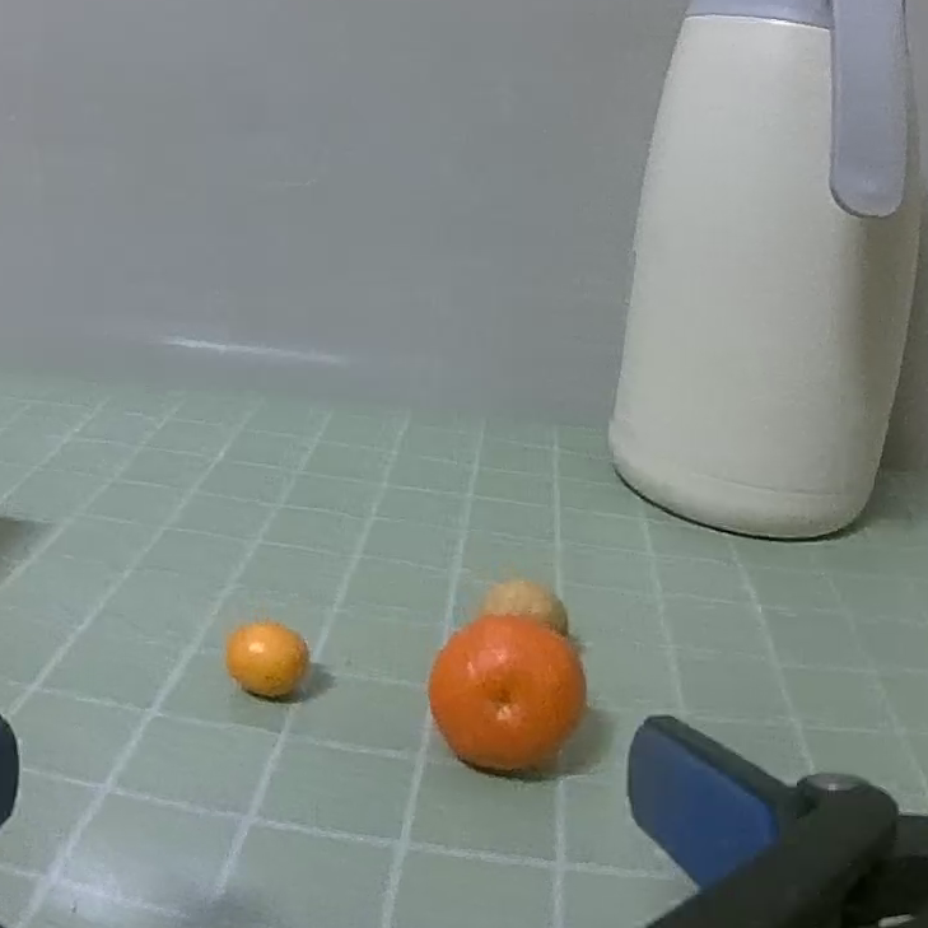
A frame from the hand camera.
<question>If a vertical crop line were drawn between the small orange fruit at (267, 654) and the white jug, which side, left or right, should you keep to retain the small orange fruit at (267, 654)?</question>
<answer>Left</answer>
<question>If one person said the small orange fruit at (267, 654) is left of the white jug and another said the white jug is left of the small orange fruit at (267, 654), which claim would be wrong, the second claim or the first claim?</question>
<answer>The second claim</answer>
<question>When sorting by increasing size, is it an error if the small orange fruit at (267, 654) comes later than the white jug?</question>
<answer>Yes</answer>
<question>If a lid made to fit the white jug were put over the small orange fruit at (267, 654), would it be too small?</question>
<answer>No</answer>
